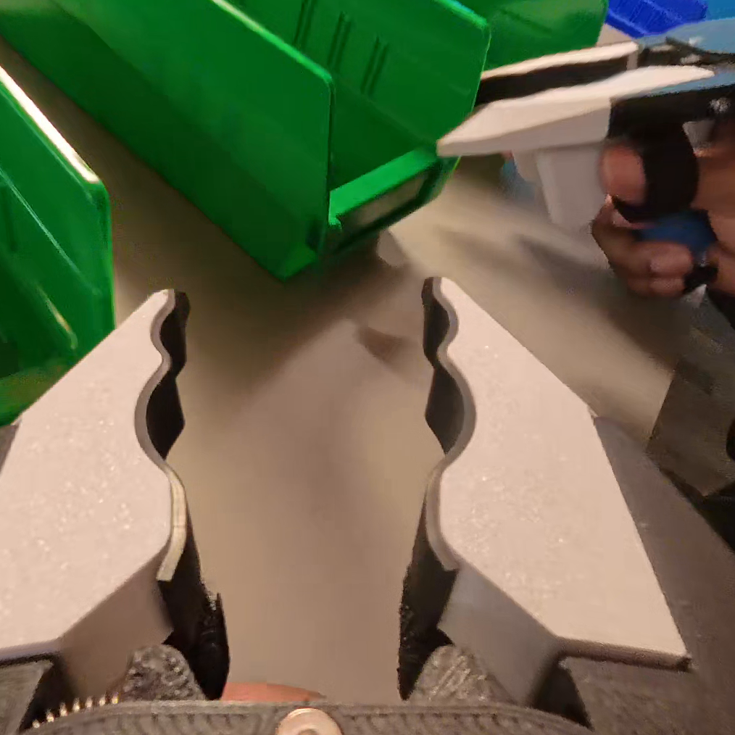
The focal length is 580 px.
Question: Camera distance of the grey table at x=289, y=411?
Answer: Roughly 8.9 inches.

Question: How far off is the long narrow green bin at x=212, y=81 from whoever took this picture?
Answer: Roughly 8.3 inches.

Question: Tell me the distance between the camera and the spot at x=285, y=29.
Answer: Roughly 11.0 inches.

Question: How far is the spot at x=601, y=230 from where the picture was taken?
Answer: Roughly 12.4 inches.

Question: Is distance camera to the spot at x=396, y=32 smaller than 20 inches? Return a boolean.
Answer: True

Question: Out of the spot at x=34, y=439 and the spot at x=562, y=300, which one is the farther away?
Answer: The spot at x=562, y=300.

